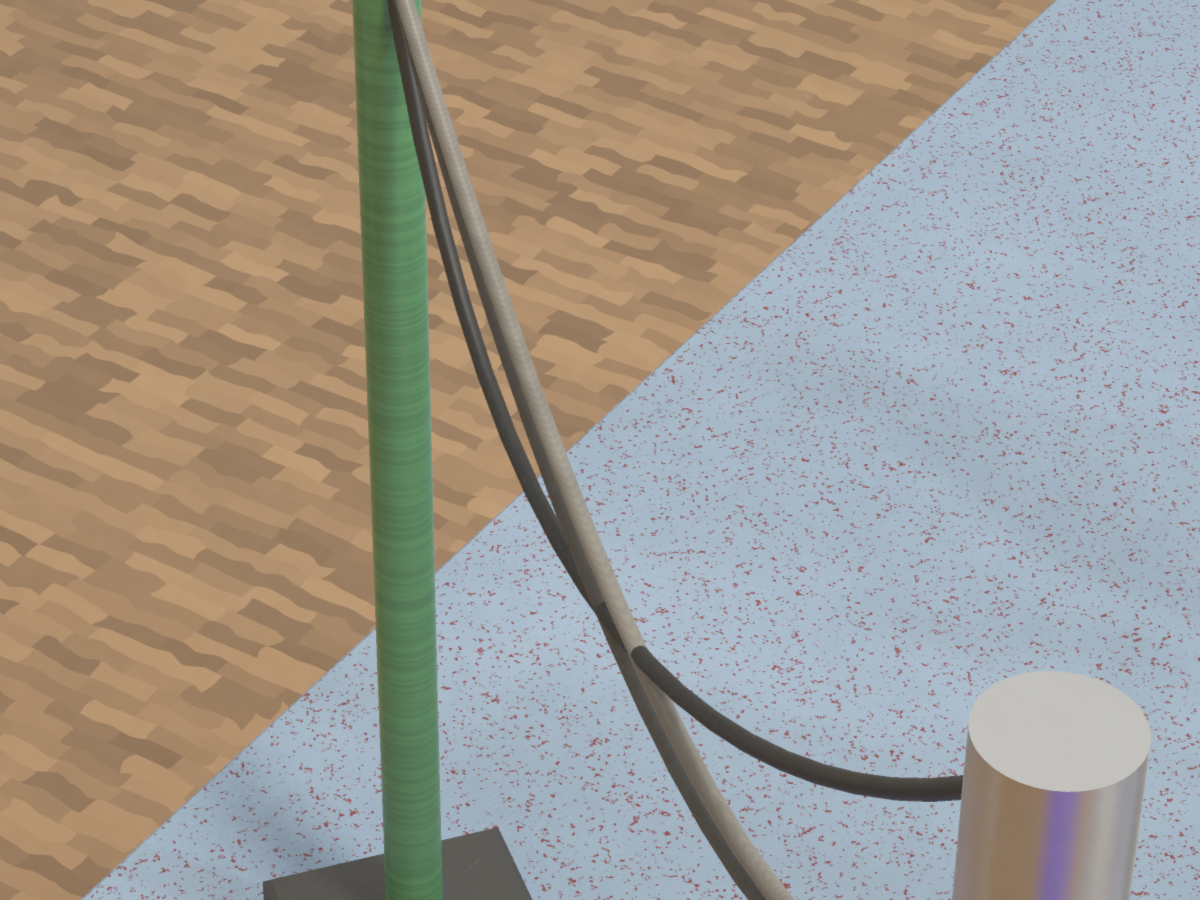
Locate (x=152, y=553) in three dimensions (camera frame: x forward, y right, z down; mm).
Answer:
(2602, -324, 75)

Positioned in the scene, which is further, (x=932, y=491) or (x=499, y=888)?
(x=932, y=491)

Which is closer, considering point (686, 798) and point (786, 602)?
point (686, 798)

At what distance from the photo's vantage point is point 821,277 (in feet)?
4.069

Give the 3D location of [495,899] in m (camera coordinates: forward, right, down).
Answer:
(0.974, -0.028, 0.122)

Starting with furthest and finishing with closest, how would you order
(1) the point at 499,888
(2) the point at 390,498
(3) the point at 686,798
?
(1) the point at 499,888
(2) the point at 390,498
(3) the point at 686,798

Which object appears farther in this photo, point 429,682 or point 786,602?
point 786,602

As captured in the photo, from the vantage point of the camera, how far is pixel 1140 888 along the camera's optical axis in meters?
1.001

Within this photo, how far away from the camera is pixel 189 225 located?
9.662ft

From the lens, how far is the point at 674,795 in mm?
1029

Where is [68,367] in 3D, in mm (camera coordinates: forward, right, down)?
(2785, -411, -64)

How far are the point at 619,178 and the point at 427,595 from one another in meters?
2.135

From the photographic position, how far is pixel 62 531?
2622 millimetres

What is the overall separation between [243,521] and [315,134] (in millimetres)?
533

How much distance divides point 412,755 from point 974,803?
0.428 meters

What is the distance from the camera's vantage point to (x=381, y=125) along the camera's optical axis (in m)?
0.804

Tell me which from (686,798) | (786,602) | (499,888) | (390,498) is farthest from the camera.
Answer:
(786,602)

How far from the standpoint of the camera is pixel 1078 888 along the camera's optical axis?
502mm

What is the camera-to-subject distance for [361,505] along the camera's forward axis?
264.9 centimetres

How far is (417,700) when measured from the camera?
907 millimetres

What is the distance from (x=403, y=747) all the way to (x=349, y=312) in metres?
1.946

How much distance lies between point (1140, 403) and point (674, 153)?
6.150 ft

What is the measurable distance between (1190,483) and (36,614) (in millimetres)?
1519
